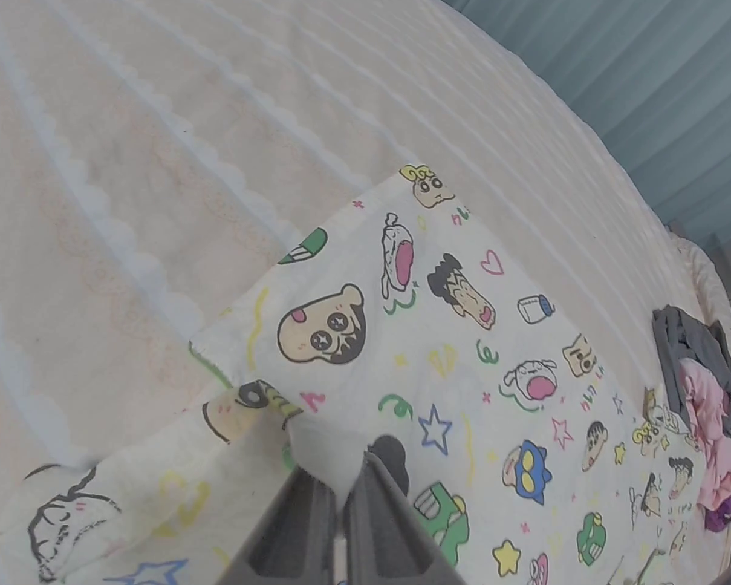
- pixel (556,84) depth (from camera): 106.3 cm
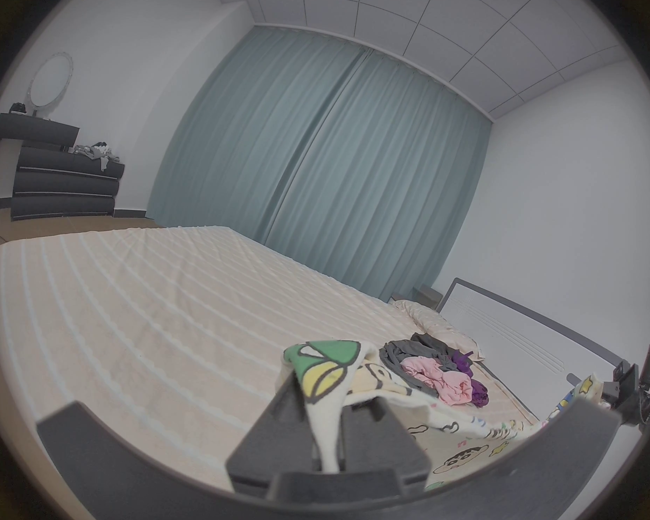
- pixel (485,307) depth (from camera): 99.0 cm
